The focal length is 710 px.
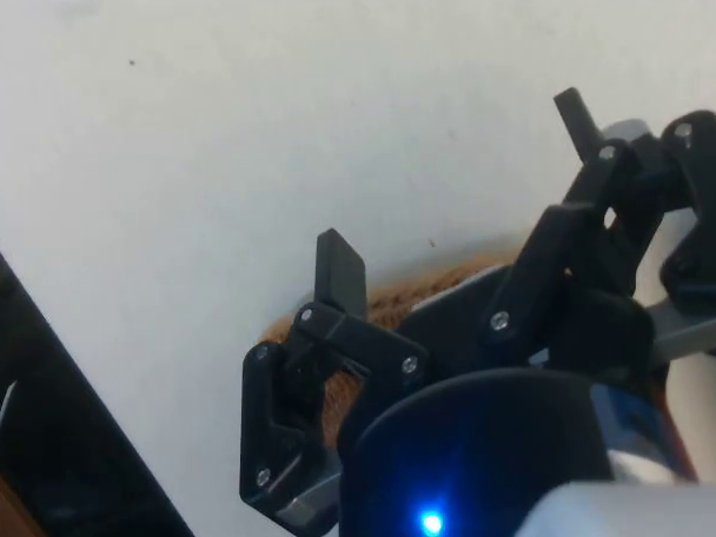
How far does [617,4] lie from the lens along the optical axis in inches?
14.04

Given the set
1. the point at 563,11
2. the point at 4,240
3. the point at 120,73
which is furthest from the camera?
the point at 4,240

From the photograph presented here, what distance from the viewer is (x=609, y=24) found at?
362 mm

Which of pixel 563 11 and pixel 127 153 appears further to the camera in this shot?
pixel 127 153

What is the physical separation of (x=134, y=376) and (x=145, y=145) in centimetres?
18.3

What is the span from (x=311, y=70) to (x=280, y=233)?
0.345ft

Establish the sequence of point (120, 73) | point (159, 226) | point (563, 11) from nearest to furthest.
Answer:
point (563, 11)
point (120, 73)
point (159, 226)

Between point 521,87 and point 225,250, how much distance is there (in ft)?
0.690

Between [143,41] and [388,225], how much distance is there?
6.94 inches

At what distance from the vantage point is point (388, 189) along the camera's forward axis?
425mm

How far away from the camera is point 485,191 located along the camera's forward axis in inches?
16.27

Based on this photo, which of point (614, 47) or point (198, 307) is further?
point (198, 307)

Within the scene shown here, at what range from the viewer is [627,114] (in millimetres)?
379

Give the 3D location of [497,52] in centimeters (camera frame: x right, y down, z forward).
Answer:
(7.3, -11.3, 37.8)

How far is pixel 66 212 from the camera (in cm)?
48.1

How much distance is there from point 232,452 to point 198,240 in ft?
0.587

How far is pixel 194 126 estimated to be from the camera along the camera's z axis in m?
0.433

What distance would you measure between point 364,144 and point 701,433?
280 mm

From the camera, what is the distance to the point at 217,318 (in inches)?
19.48

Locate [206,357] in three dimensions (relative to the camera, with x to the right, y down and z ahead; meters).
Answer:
(-0.108, 0.064, 0.513)

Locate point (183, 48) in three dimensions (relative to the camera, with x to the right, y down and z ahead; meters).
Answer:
(-0.099, -0.125, 0.413)

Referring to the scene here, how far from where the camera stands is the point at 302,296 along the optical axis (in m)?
0.472

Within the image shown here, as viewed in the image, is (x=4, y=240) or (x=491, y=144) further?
(x=4, y=240)
